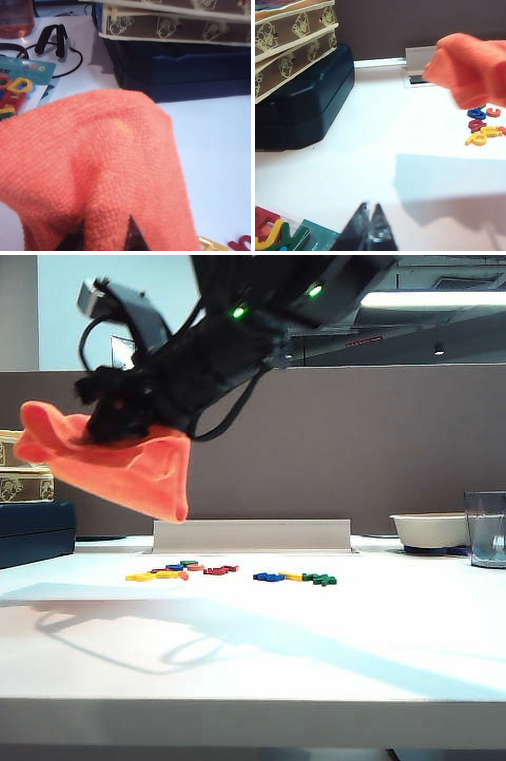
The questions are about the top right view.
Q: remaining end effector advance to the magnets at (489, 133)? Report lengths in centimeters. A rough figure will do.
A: ~30 centimeters
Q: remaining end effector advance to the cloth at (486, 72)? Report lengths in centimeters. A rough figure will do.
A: ~14 centimeters
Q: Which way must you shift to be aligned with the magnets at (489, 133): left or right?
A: Right
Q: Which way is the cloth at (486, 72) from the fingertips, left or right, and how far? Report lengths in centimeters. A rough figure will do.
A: Right 7 centimeters
